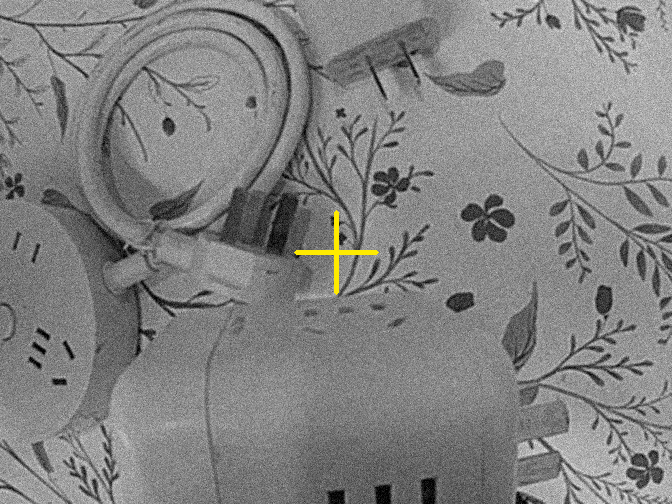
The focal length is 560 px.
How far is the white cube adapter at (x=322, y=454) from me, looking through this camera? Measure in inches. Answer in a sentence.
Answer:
The camera sees the white cube adapter at (x=322, y=454) at a depth of 2.7 in.
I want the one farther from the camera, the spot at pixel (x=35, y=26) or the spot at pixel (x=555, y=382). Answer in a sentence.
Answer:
Of the spot at pixel (x=35, y=26) and the spot at pixel (x=555, y=382), the more distant from the viewpoint is the spot at pixel (x=35, y=26).
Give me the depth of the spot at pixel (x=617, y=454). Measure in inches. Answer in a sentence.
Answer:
Along the camera's viewing axis, the spot at pixel (x=617, y=454) is 6.5 in out.
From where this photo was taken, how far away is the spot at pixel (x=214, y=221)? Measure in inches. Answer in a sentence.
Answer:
The picture puts the spot at pixel (x=214, y=221) at a depth of 7.7 in.
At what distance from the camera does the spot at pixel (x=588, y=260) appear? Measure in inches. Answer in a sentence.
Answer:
In camera coordinates, the spot at pixel (x=588, y=260) has a depth of 6.8 in.
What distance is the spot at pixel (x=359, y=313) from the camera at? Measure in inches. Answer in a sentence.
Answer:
The camera sees the spot at pixel (x=359, y=313) at a depth of 3.7 in.
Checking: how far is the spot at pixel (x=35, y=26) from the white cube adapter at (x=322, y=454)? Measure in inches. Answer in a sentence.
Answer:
The estimated distance from the white cube adapter at (x=322, y=454) to the spot at pixel (x=35, y=26) is 10.6 in.
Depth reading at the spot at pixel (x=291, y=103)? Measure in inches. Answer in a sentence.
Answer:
The spot at pixel (x=291, y=103) lies at roughly 7.5 in from the camera.
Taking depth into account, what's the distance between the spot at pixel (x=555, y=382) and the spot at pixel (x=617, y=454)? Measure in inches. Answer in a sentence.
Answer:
The distance from the spot at pixel (x=555, y=382) to the spot at pixel (x=617, y=454) is 1.4 in.
